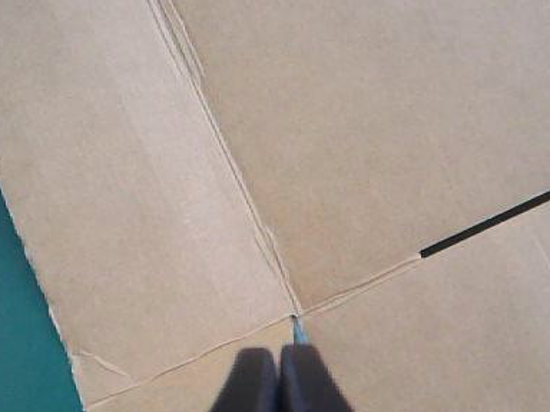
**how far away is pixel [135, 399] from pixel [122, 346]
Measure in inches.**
1.0 inches.

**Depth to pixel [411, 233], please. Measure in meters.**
0.312 meters.

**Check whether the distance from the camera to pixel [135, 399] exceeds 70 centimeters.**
No.

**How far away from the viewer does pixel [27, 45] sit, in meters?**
0.366 meters.

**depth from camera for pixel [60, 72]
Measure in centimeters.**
35.9 centimeters.

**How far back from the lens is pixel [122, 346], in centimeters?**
30.7 centimeters.

